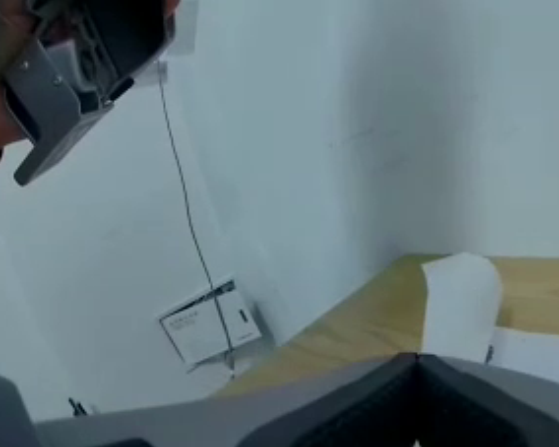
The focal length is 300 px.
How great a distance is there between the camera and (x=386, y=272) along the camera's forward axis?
20.16 inches

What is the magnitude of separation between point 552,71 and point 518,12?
9.0 cm

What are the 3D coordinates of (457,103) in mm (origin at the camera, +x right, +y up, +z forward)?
(241, 177, 352)

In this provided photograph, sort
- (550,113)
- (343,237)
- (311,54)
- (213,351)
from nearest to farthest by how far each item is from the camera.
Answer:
1. (550,113)
2. (311,54)
3. (343,237)
4. (213,351)

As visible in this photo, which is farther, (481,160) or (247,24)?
(247,24)

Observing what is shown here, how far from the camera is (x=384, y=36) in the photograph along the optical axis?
1.365ft

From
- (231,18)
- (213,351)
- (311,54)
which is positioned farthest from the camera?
(213,351)

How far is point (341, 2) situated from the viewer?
1.527ft

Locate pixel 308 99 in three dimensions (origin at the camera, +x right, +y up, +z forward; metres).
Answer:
(0.049, 0.268, 0.636)

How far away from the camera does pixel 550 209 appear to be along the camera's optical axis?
0.931ft

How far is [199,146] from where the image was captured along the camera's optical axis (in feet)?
3.74

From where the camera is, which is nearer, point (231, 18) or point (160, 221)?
point (231, 18)

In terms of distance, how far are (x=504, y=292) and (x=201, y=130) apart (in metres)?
1.09

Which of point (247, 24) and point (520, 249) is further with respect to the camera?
point (247, 24)

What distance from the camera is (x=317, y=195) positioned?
2.397 feet

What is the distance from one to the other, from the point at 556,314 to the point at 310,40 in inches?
25.22

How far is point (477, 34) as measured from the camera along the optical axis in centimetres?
28.9

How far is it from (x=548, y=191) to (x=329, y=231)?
52.1 centimetres

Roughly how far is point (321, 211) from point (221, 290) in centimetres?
57.3

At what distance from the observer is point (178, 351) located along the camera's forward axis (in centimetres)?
109.6

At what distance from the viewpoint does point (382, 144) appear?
502 mm

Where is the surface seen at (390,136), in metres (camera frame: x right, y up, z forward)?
(0.184, 0.153, 0.481)

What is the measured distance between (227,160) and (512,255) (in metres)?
0.97
